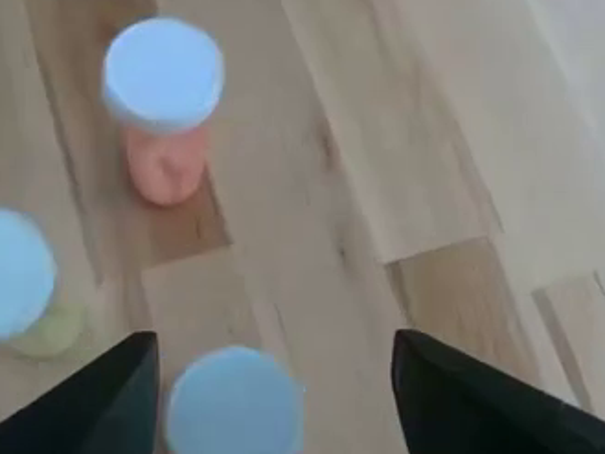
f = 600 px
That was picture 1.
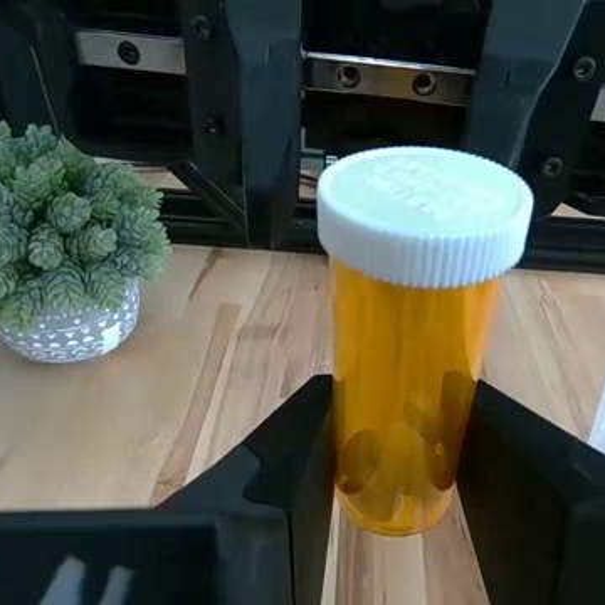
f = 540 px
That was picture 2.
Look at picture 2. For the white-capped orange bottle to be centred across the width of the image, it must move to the left.
